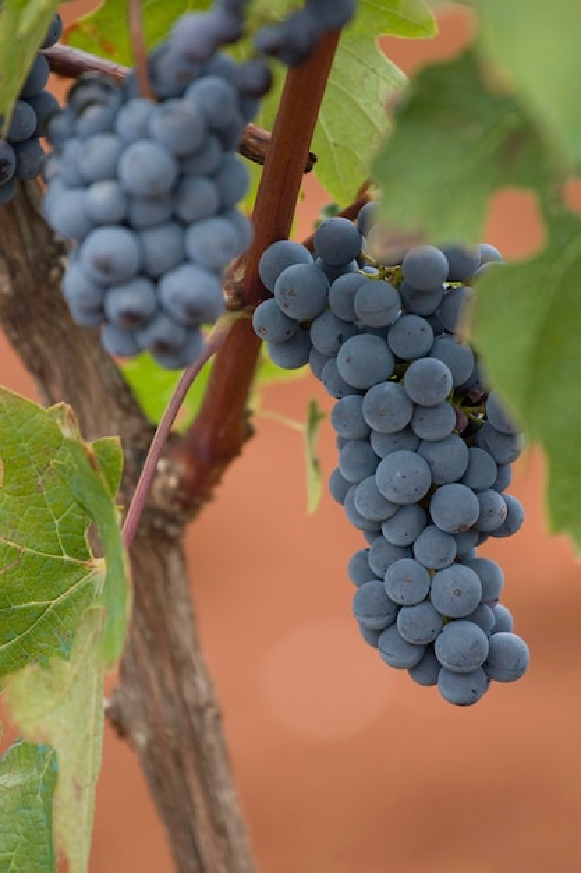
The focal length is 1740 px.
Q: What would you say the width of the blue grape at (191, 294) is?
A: about 0.6 inches
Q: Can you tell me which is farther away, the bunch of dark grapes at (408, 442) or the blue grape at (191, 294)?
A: the bunch of dark grapes
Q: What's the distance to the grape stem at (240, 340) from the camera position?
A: about 22.7 inches
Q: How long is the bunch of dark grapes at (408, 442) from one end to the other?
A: about 5.8 inches
